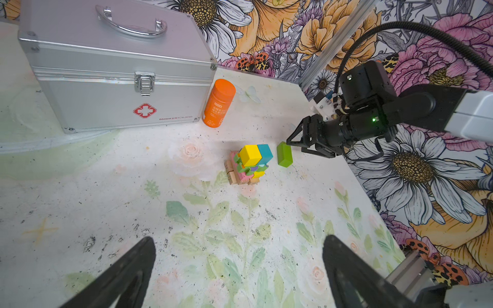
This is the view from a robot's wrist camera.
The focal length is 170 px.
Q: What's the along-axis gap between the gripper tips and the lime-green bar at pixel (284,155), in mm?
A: Roughly 360 millimetres.
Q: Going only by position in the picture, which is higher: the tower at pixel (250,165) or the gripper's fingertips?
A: The tower at pixel (250,165).
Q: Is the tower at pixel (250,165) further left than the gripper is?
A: No.
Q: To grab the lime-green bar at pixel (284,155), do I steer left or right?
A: Right.
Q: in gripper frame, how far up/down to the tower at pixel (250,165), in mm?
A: Down: 101 millimetres.
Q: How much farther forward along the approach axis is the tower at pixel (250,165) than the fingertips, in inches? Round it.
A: Roughly 9 inches.
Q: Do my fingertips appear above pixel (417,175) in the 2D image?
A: No.
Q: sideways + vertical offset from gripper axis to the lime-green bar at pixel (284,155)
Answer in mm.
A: Right: 128 millimetres, then down: 144 millimetres.
